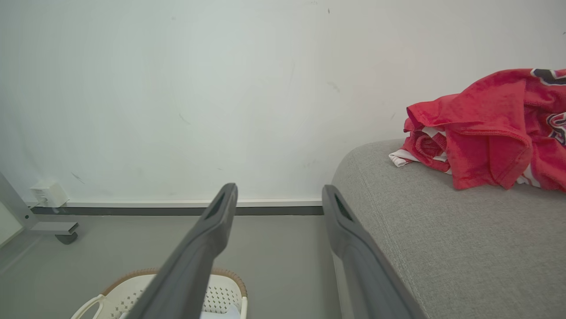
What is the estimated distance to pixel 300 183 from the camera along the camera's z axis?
28.08 inches

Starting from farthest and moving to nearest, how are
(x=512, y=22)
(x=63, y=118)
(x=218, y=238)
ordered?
1. (x=63, y=118)
2. (x=512, y=22)
3. (x=218, y=238)

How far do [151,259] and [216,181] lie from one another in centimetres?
31.0

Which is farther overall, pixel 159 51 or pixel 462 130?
pixel 159 51

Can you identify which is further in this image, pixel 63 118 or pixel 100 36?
pixel 63 118

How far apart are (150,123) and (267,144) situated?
0.352 meters

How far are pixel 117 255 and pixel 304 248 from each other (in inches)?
23.67

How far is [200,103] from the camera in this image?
1.942 ft

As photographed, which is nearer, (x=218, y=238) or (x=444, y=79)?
(x=218, y=238)

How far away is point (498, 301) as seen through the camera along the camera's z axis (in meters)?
0.175

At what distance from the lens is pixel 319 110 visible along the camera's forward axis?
1.901 ft

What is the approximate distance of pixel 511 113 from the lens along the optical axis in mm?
237

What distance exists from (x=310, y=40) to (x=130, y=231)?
84.6cm

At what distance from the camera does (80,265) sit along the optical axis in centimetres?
65.2

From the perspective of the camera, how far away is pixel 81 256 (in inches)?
26.85

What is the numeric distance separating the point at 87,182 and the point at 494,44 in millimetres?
1289

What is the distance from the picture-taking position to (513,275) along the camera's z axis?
185 millimetres

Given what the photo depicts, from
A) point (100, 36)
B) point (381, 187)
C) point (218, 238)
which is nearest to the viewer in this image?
point (218, 238)

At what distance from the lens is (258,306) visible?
0.527 m

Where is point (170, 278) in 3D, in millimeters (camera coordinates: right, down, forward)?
(-32, 29, 62)

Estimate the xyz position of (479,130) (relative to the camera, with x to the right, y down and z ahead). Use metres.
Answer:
(0.241, -0.056, 0.253)

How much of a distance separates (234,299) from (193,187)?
423mm

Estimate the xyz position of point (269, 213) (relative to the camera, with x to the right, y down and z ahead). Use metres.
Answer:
(-0.046, 0.132, 0.785)
